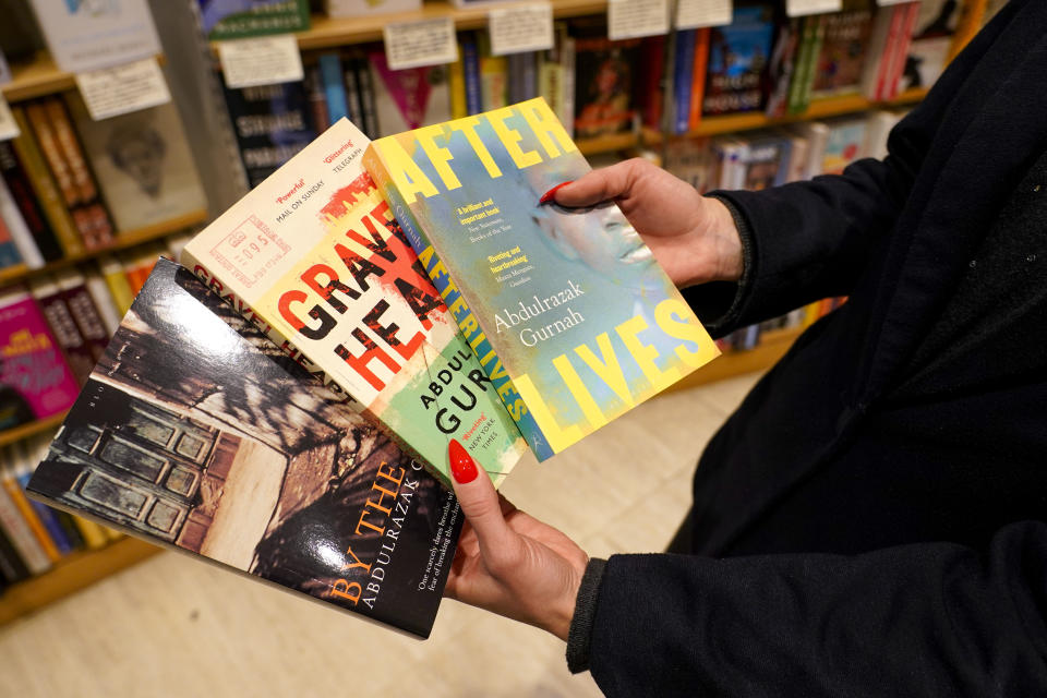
the shelf label card at (123, 88) rearward offset from the coat cuff at (725, 293)	206 mm.
the yellow book cover at (538, 272) range from camera	553 mm.
estimated depth of point (747, 225)	638 mm.
proximity winner point (873, 203) vs point (474, 470)	Point (474, 470).
sensor-to-point (86, 284) distance	996 mm.
